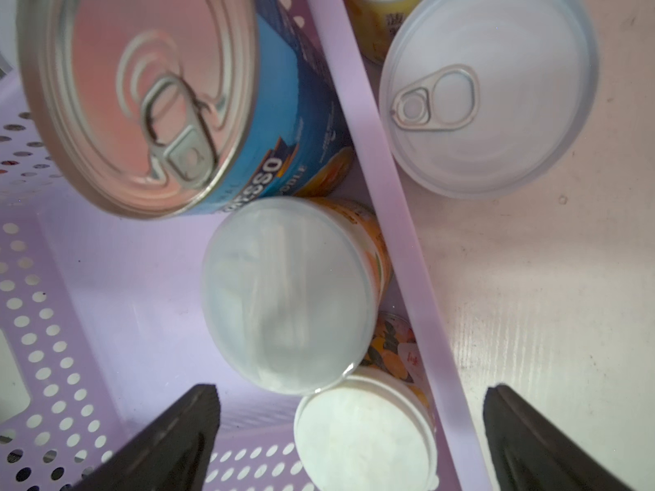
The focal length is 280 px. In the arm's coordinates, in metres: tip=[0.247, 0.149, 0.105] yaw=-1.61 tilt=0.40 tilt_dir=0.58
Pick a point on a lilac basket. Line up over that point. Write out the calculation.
Lilac basket: pixel (89, 280)
Spot straight below the gripper: (377, 348)
Gap right in the image ≈ -0.283 m
Gap up in the image ≈ -0.006 m (measured in the arm's xy plane; from this camera angle, the point appears above the landing spot)
Image right, in the arm's axes = (cos(yaw), sin(yaw)) = (cos(-1.61), sin(-1.61)) = (-0.039, -0.999)
Image up, in the arm's axes = (-sin(yaw), cos(yaw)) = (0.999, -0.039)
Move = gap right × image right + gap up × image up = -0.283 × (-0.039, -0.999) + (-0.006) × (0.999, -0.039) = (0.005, 0.283) m
Goal = tip + move = (0.247, 0.149) + (0.005, 0.283) = (0.252, 0.432) m
Length of the move = √(0.005² + 0.283²) = 0.283 m
Lined up already (within 0.02 m)? 0.283 ≥ 0.02, so no
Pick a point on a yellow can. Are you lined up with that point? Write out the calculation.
Yellow can: pixel (378, 17)
Spot straight below the gripper: (377, 348)
Gap right in the image ≈ -0.002 m
Gap up in the image ≈ 0.136 m
Image right, in the arm's axes = (cos(yaw), sin(yaw)) = (cos(-1.61), sin(-1.61)) = (-0.039, -0.999)
Image up, in the arm's axes = (-sin(yaw), cos(yaw)) = (0.999, -0.039)
Move = gap right × image right + gap up × image up = -0.002 × (-0.039, -0.999) + 0.136 × (0.999, -0.039) = (0.136, -0.003) m
Goal = tip + move = (0.247, 0.149) + (0.136, -0.003) = (0.383, 0.146) m
Length of the move = √(0.136² + (-0.003)²) = 0.136 m
Lined up (within 0.02 m)? 0.136 ≥ 0.02, so no
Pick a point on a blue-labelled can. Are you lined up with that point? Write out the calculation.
Blue-labelled can: pixel (182, 96)
Spot straight below the gripper: (377, 348)
Gap right in the image ≈ -0.050 m
Gap up in the image ≈ 0.091 m
Image right, in the arm's axes = (cos(yaw), sin(yaw)) = (cos(-1.61), sin(-1.61)) = (-0.039, -0.999)
Image up, in the arm's axes = (-sin(yaw), cos(yaw)) = (0.999, -0.039)
Move = gap right × image right + gap up × image up = -0.050 × (-0.039, -0.999) + 0.091 × (0.999, -0.039) = (0.093, 0.046) m
Goal = tip + move = (0.247, 0.149) + (0.093, 0.046) = (0.340, 0.195) m
Length of the move = √(0.093² + 0.046²) = 0.104 m
Lined up (within 0.02 m)? 0.104 ≥ 0.02, so no
